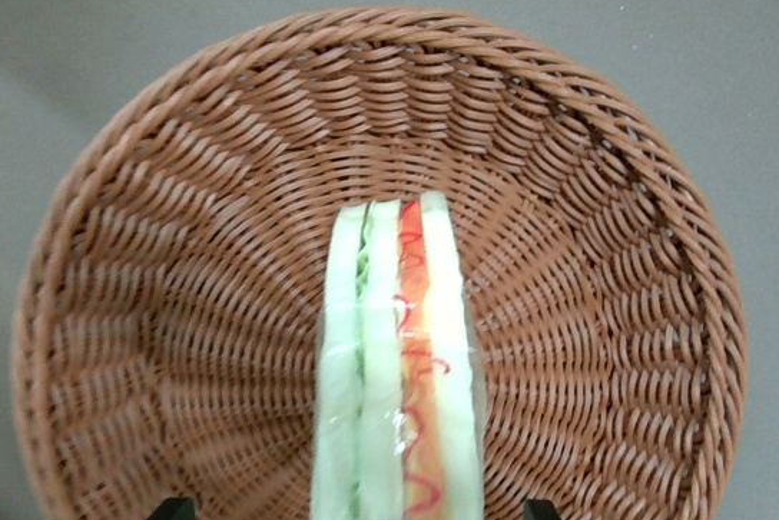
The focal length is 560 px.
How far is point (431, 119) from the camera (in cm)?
23.8
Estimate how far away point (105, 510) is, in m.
0.236
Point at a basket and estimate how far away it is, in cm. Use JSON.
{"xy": [159, 338], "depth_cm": 25.8}
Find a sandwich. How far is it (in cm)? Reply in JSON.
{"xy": [398, 394], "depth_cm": 16.8}
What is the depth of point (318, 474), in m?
0.159
